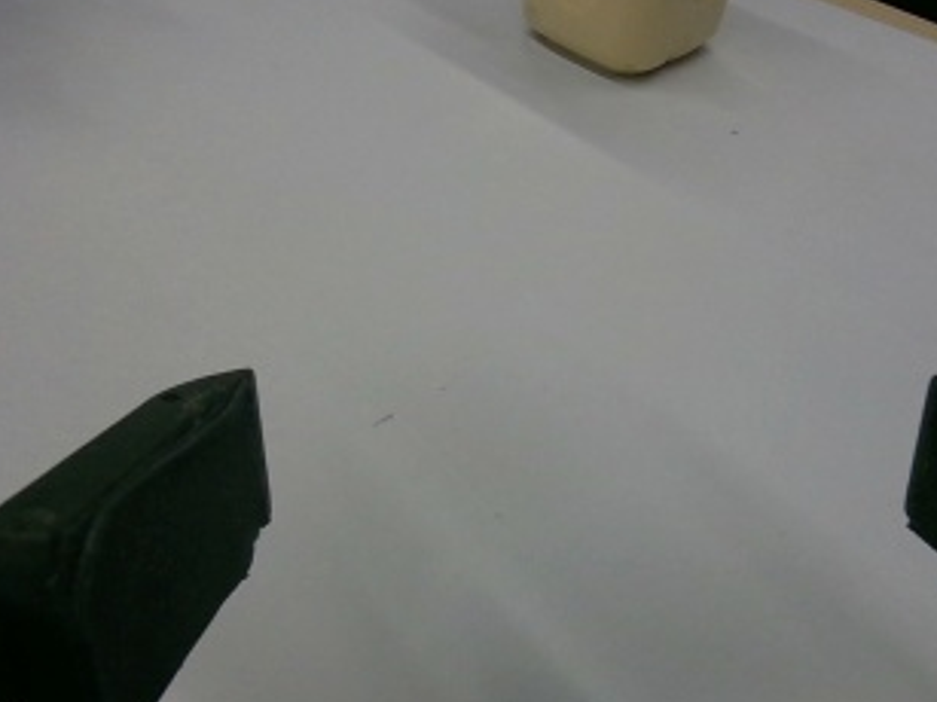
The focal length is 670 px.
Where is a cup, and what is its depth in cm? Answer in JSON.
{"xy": [624, 22], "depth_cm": 29.2}
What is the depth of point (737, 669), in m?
0.15
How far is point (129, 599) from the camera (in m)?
0.06
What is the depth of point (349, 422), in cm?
18.2
